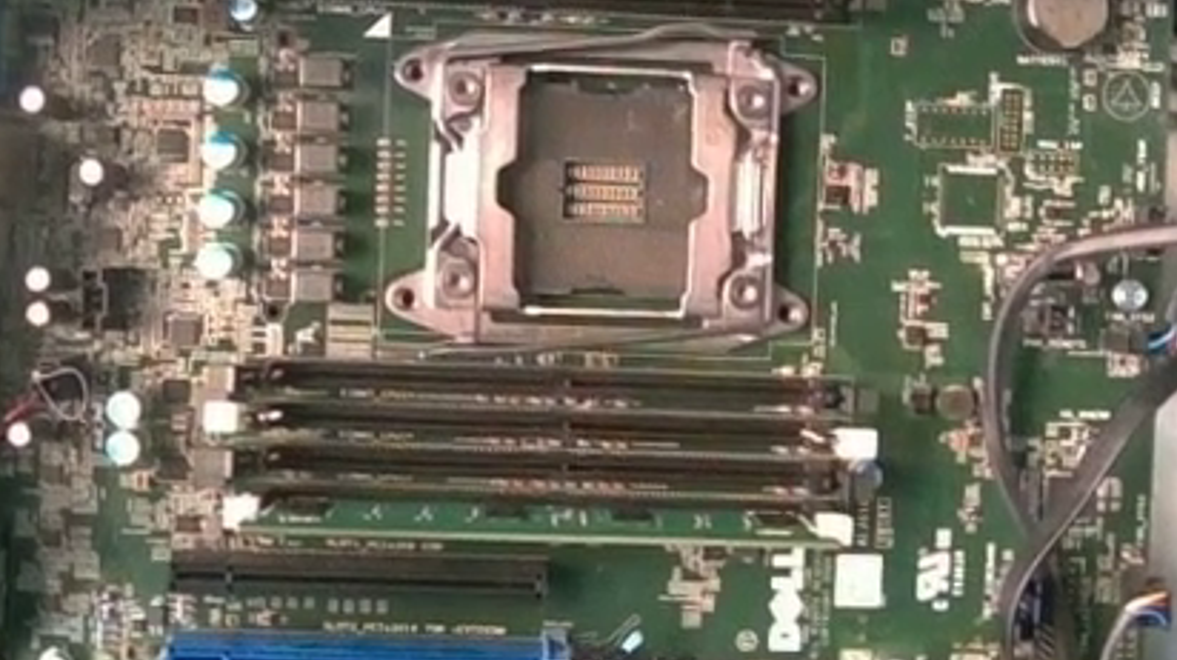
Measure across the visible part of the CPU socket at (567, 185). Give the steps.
Actual size ≈ 8.4 cm
Opposite edges: (432, 185), (775, 185)
Size in the image = 775 - 432 = 343 px
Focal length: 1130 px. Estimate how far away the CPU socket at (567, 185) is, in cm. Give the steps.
Depth = focal length * actual size / size in the image = 1130 * 8.4 / 343 = 27.7 cm
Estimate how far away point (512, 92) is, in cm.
27.0
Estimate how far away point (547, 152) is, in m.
0.276
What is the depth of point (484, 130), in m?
0.270
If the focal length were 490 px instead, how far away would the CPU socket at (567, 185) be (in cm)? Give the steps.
Depth = focal length * actual size / size in the image = 490 * 8.4 / 343 = 12.0 cm
